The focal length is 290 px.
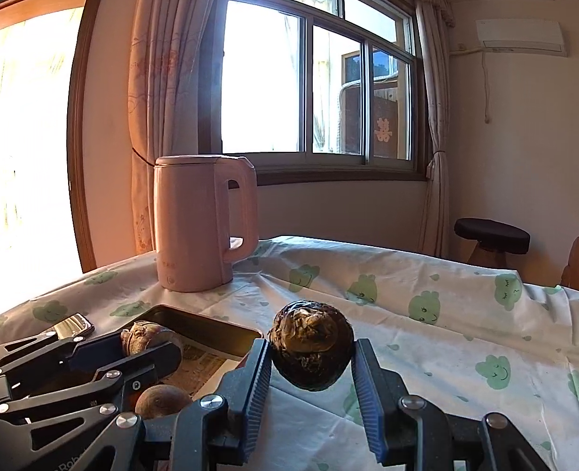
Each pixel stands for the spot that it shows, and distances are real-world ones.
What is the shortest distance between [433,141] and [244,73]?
5.080 ft

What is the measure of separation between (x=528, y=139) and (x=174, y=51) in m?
2.405

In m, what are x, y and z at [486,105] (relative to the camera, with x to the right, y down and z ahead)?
(1.613, -1.173, 1.844)

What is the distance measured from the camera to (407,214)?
2.079m

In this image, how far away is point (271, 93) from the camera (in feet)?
4.528

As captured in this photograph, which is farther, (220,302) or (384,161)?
(384,161)

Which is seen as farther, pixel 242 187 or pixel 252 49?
pixel 252 49

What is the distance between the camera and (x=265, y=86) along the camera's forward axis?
1347mm

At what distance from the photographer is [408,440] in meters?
0.057

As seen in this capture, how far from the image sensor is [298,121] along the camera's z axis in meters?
1.503

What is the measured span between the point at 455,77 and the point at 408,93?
1.940ft

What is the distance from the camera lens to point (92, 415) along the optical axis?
2.79 inches

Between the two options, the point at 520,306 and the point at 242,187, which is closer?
the point at 520,306

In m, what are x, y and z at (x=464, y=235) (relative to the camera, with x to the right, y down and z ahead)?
(1.207, -0.030, 1.739)

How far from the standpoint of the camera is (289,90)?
143.6cm

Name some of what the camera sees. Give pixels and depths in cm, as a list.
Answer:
- tin (207, 324): 28.5 cm
- tablecloth (470, 348): 26.9 cm

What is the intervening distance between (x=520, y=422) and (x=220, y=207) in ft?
1.561

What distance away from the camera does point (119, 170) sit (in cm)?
93.4
